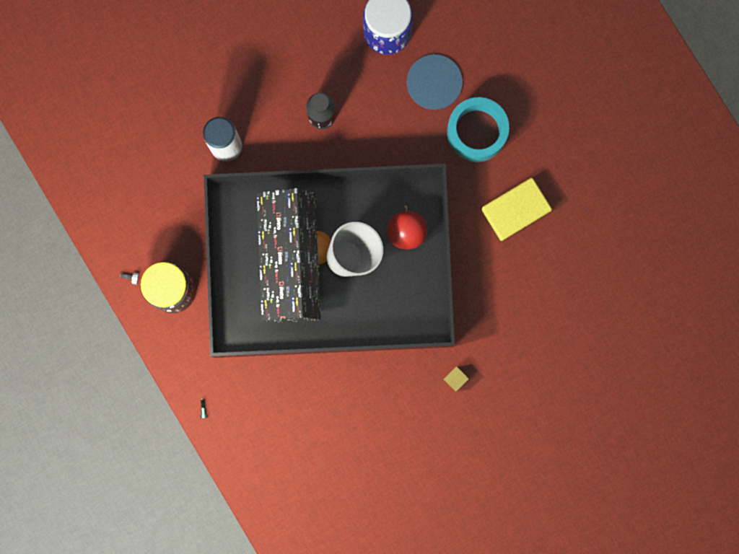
the cup located at x=354, y=249 depth (from camera): 8.7 feet
the box located at x=288, y=255 depth from viewpoint: 8.4 feet
the cup located at x=354, y=249 → the jar located at x=168, y=287 length: 1.0 feet
